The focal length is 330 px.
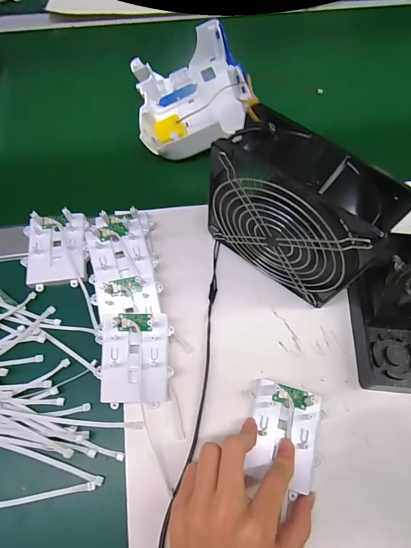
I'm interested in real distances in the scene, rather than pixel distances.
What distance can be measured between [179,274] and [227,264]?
0.180 feet

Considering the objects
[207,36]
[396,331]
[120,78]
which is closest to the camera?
[396,331]

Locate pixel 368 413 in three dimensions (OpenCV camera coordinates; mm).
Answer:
(153, 130, 307)

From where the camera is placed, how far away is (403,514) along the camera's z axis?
27.2 cm

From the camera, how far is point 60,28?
548 millimetres

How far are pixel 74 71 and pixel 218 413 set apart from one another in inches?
23.79

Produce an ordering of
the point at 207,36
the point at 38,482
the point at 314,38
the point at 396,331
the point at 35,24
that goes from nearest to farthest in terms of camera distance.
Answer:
the point at 38,482 → the point at 396,331 → the point at 207,36 → the point at 35,24 → the point at 314,38

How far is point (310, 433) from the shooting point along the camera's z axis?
0.953 feet

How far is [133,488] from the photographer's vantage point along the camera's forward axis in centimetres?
27.8

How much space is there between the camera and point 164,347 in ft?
1.00

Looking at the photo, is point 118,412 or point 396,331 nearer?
point 118,412

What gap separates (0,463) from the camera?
0.946 ft

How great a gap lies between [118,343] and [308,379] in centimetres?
18.6

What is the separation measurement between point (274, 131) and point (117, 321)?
21.2 cm

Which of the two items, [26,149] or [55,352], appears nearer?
[55,352]

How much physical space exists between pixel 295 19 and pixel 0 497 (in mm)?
1232

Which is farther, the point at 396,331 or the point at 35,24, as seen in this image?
the point at 35,24

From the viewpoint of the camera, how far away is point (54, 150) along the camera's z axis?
1.886 feet

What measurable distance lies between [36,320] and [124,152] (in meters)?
0.45

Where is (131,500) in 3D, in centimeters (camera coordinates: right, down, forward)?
(-6.2, 18.9, 27.5)

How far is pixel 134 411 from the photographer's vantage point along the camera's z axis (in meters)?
0.31

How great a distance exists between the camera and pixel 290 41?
985mm

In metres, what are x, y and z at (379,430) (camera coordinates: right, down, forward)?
(0.160, 0.144, 0.301)
